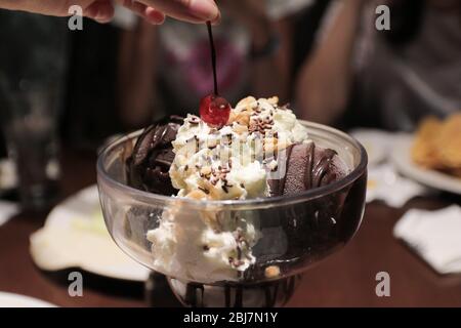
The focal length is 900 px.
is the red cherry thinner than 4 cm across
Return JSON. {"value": true}
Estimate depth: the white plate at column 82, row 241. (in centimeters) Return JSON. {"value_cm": 74.6}
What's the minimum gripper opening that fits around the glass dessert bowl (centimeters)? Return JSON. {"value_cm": 14.1}
